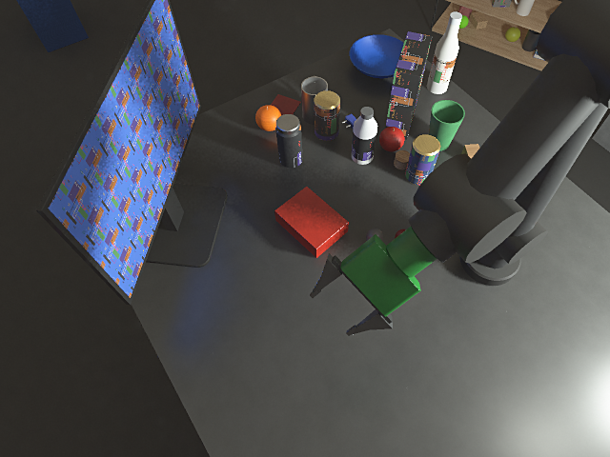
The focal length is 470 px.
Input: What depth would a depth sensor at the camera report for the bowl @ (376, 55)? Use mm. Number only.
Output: 1416
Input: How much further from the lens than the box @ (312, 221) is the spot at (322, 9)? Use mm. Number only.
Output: 1642
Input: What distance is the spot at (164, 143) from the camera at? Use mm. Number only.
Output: 956
